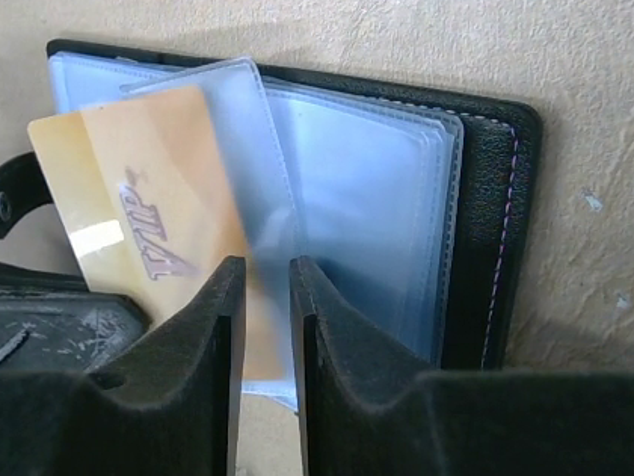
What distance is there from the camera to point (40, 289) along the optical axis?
6.73 inches

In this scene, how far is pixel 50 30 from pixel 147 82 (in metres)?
0.065

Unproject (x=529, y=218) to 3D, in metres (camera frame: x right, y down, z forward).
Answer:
(0.038, -0.004, 0.110)

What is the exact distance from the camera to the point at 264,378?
6.72 inches

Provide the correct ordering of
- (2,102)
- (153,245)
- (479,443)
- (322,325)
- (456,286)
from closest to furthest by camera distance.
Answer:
1. (479,443)
2. (322,325)
3. (456,286)
4. (153,245)
5. (2,102)

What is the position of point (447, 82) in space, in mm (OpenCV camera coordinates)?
(25, -30, 115)

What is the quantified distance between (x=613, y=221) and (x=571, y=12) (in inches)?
1.44

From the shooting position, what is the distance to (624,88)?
0.321ft

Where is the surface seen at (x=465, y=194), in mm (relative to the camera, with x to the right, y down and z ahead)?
(28, -8, 114)

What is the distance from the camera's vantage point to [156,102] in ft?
0.470

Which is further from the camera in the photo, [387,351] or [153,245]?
[153,245]

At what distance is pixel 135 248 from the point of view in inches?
6.34

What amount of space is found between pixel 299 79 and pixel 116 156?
54 mm

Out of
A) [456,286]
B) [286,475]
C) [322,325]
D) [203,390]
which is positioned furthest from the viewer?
[286,475]

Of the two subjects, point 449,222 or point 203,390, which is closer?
point 203,390

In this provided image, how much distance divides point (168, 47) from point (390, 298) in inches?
3.57

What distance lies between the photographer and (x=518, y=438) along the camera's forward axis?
3.3 centimetres

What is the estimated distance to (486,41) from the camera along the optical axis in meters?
0.108

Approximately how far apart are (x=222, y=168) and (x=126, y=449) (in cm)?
10.5

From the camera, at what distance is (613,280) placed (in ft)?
0.365

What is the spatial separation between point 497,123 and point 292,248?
6.1 cm

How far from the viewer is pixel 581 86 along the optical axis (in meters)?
0.101

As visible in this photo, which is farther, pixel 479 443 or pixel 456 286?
pixel 456 286
